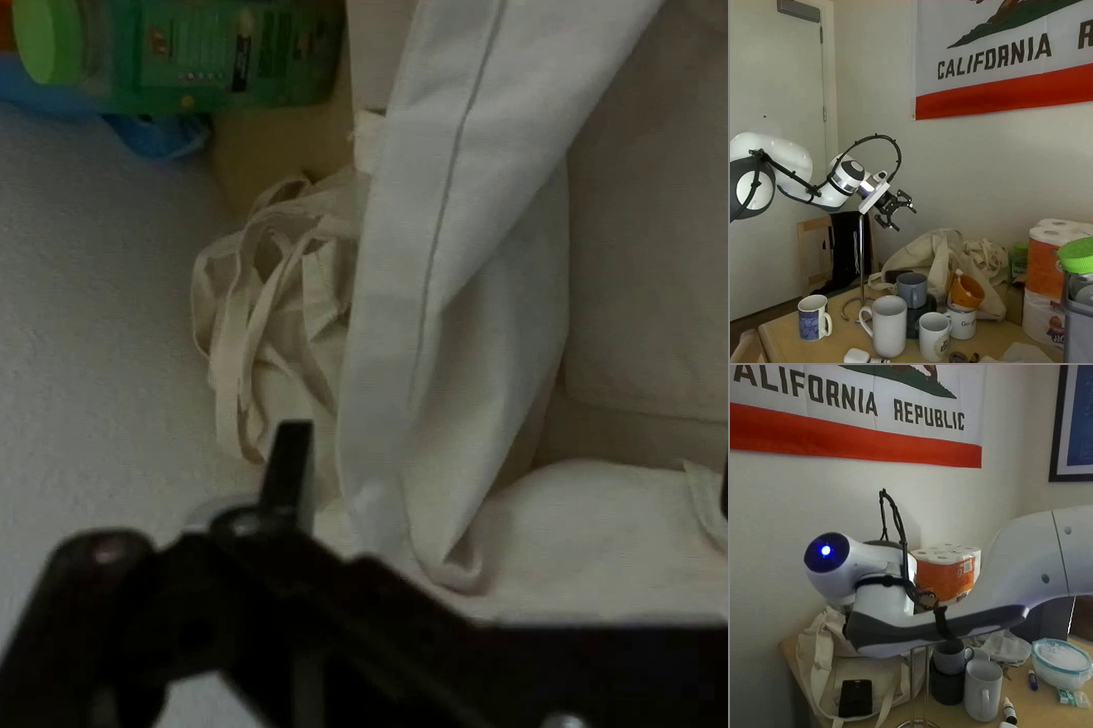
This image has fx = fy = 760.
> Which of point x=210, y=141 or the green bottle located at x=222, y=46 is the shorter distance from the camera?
The green bottle located at x=222, y=46 is closer.
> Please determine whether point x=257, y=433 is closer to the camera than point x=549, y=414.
No
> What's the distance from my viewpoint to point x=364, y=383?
Roughly 12.7 inches from the viewpoint.
